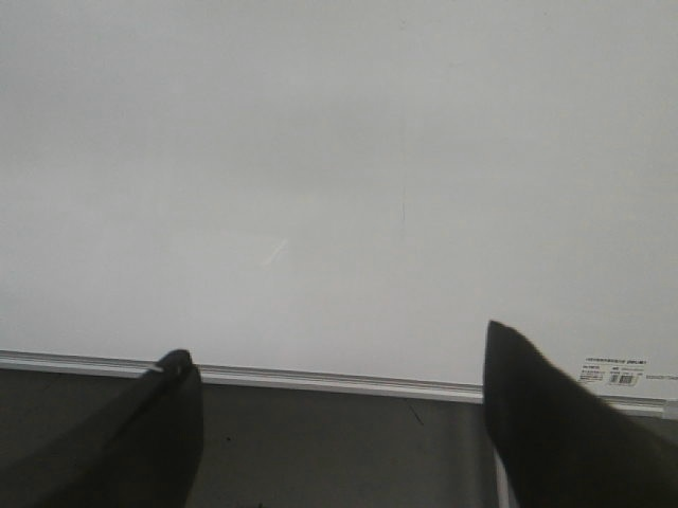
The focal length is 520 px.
(1) Knock the silver strip at (317,377) into the small printed label at (616,370): which way does the small printed label at (616,370) go on camera, right or left?
Solution: right
(2) From the camera's viewpoint, should the silver strip at (317,377) be moved left or right to close the sideways gap to the small printed label at (616,370)?
Solution: right
(3) Should someone push the faint thin near-vertical hairline at (404,209) rightward, as the camera sees it, to bring it within the gripper's reach?
Solution: no
